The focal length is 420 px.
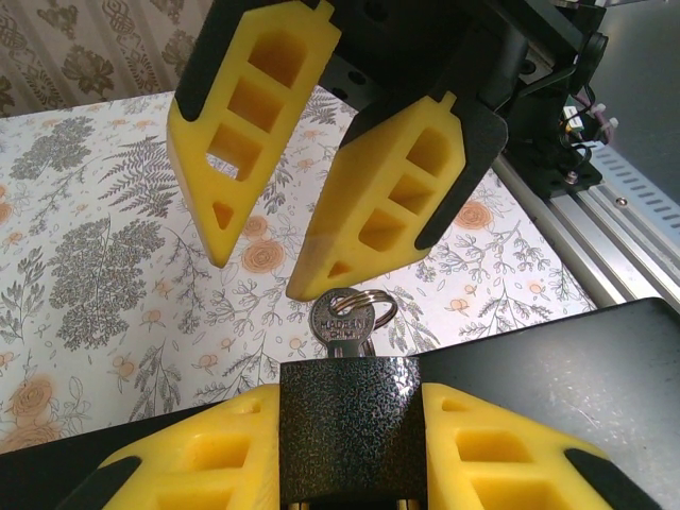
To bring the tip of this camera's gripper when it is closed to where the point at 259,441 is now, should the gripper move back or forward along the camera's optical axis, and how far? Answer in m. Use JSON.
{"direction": "back", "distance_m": 0.025}

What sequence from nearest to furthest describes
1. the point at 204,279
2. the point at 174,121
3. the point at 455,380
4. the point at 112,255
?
the point at 174,121
the point at 455,380
the point at 204,279
the point at 112,255

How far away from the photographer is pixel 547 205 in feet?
1.334

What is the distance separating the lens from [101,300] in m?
0.356

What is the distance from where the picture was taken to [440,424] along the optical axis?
7.2cm

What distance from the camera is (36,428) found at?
0.287 m

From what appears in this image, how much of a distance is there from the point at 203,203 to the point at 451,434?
0.071 meters

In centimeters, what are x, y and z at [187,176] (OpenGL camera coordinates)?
(-3.5, 1.8, -9.3)

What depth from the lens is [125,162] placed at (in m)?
0.485

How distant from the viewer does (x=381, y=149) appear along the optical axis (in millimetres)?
108

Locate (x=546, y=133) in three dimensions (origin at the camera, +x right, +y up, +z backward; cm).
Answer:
(21.9, 13.2, -44.3)

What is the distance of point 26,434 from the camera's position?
0.285 m

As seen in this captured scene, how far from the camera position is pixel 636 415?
0.108 metres

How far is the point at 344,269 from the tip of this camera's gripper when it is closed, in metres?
0.035

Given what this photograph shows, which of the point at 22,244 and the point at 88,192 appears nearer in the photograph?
the point at 22,244

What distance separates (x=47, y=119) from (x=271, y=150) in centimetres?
62.2

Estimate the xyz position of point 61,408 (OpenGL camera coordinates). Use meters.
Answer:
(-0.204, -0.110, -0.296)

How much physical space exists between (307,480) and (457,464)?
23 mm

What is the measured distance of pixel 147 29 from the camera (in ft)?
1.887

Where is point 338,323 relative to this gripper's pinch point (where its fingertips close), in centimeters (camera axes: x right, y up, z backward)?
(-0.3, 1.8, -0.6)

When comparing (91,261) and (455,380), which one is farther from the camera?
(91,261)

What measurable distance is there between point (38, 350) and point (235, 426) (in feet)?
1.122

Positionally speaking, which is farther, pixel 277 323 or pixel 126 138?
pixel 126 138

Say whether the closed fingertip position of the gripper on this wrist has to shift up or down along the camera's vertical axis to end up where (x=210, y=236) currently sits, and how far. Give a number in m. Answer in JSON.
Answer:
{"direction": "up", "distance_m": 0.039}

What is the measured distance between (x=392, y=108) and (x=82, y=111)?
603 mm

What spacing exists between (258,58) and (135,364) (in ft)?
0.955

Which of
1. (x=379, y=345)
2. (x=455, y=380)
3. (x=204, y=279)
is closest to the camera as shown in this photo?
(x=455, y=380)
